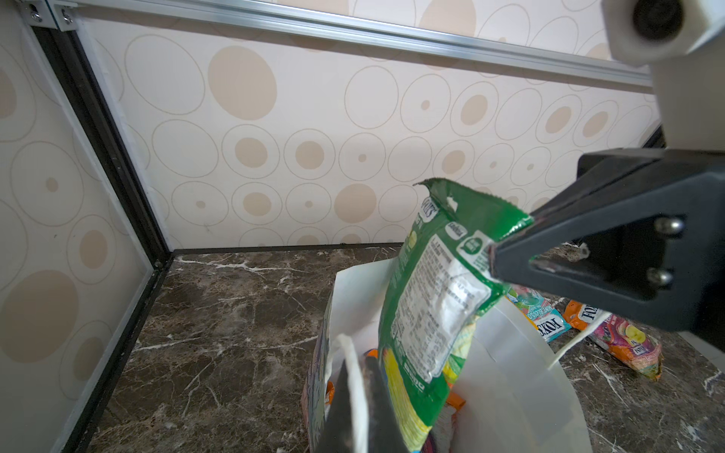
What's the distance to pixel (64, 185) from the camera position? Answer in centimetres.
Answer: About 35.7 centimetres.
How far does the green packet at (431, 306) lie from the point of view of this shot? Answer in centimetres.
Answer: I'd estimate 14.3 centimetres.
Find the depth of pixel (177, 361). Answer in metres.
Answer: I'd say 0.394 metres.
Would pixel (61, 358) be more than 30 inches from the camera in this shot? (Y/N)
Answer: N.
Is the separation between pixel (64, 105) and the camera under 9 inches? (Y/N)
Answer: N.
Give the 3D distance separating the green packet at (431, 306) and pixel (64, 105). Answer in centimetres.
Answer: That's roughly 54.3 centimetres.
